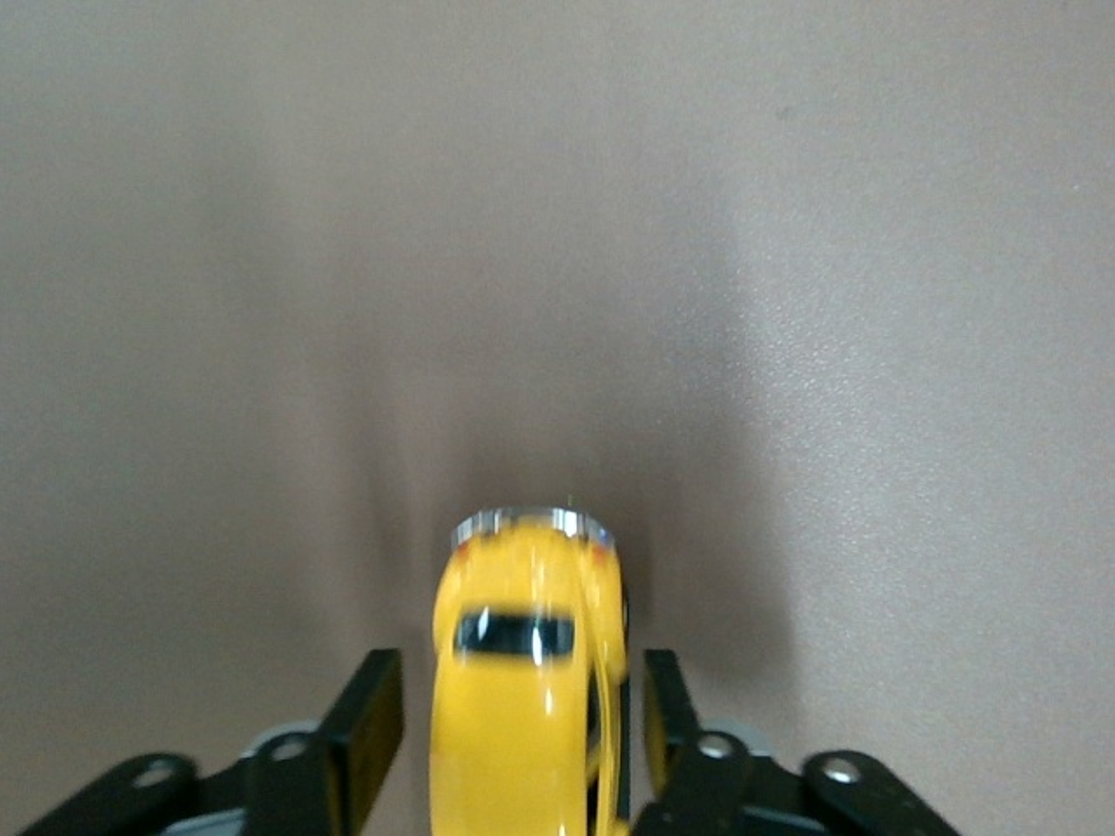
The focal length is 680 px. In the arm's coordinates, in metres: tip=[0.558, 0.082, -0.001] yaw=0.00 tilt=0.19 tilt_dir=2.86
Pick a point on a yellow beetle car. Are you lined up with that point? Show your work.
Yellow beetle car: pixel (528, 730)
Spot straight below the gripper: (520, 680)
Gap right in the picture ≈ 0.010 m
Gap up in the picture ≈ 0.005 m (measured parallel to the ground, though from here the point appears below the landing spot)
Picture right, in the arm's axes = (cos(yaw), sin(yaw)) = (cos(0.00), sin(0.00)) = (1.000, 0.000)
Picture up, in the arm's axes = (-sin(yaw), cos(yaw)) = (0.000, 1.000)
Move = gap right · picture right + gap up · picture up = 0.010 · (1.000, 0.000) + 0.005 · (0.000, 1.000) = (0.010, 0.005) m
New position = tip + move = (0.558, 0.082) + (0.010, 0.005) = (0.568, 0.087) m
Distance to move = √(0.010² + 0.005²) = 0.011 m
Lined up (within 0.02 m)? 0.011 < 0.02, so yes
